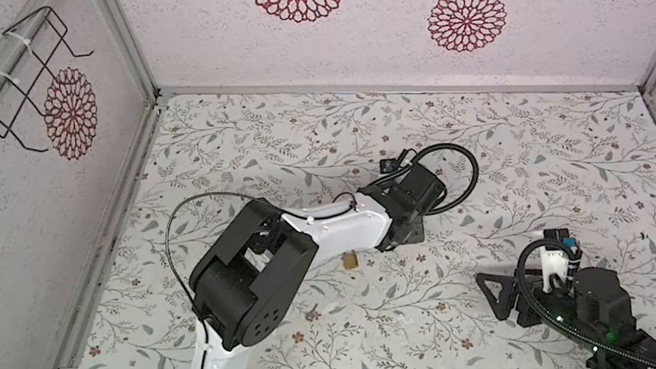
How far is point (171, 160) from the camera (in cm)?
111.2
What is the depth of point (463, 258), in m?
0.964
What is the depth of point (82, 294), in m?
0.968
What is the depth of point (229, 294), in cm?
52.7
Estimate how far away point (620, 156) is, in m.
1.115
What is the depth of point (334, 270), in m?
0.946
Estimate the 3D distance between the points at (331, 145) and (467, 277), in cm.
39.8
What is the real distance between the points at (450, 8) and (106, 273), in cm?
85.3
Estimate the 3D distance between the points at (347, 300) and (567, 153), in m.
0.562
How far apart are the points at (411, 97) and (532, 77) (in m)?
0.300
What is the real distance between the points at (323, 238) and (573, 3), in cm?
81.7
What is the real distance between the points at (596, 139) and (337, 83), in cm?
60.3
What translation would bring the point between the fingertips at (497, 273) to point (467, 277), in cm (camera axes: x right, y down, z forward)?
-3.6, 2.8, 7.9
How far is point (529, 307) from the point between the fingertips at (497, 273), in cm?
10.9
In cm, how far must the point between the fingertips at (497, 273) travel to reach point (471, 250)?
11.3
